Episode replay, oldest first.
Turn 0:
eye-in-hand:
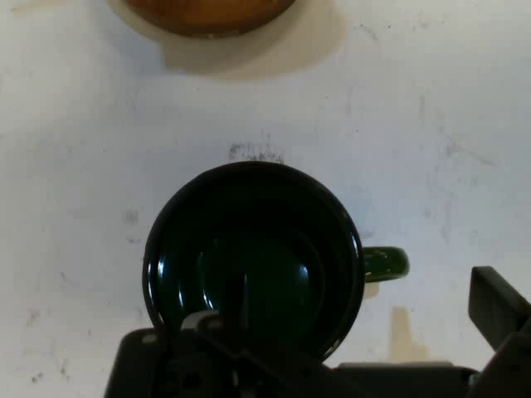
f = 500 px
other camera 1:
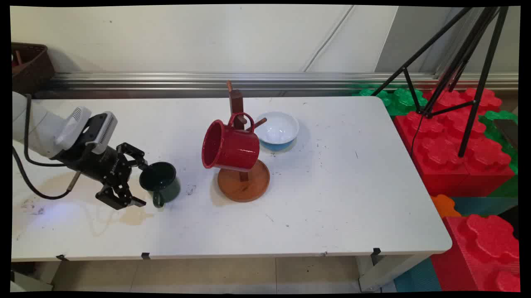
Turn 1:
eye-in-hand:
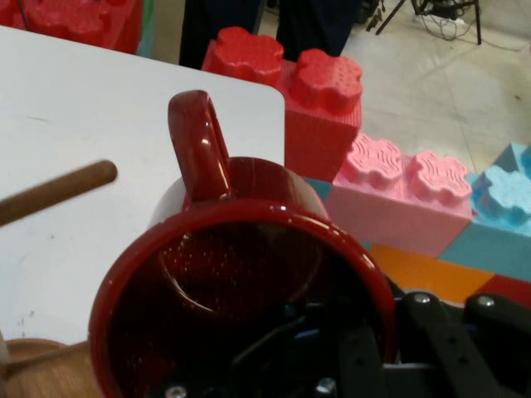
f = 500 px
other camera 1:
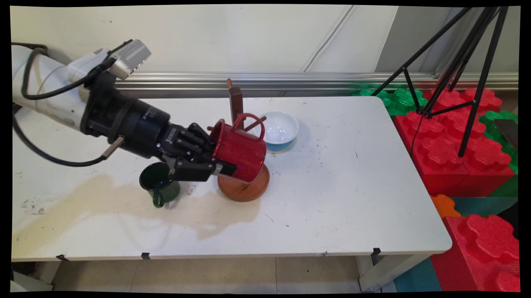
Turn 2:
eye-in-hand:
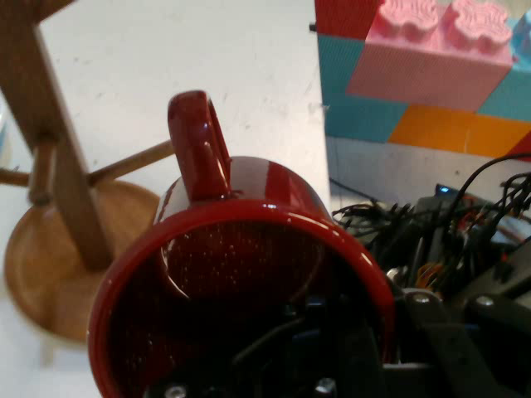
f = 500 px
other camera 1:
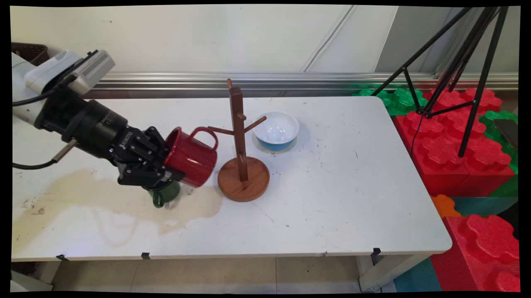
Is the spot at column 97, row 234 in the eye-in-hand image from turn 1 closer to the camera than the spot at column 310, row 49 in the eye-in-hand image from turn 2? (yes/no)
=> Yes
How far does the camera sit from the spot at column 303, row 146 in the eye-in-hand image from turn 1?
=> 921 millimetres
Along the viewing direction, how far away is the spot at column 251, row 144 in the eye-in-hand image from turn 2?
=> 512 millimetres
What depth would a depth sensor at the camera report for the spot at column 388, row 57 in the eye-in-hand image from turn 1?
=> 2091 millimetres
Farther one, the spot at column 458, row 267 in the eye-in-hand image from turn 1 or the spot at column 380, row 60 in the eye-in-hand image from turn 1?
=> The spot at column 380, row 60 in the eye-in-hand image from turn 1
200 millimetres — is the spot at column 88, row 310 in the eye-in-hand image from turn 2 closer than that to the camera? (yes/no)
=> No
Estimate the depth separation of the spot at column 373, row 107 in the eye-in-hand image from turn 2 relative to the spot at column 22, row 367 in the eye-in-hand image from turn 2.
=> 757 millimetres
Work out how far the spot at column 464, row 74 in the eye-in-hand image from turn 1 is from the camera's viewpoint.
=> 2158 millimetres
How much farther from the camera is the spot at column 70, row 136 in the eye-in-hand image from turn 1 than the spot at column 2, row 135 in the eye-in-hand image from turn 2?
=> 150 millimetres
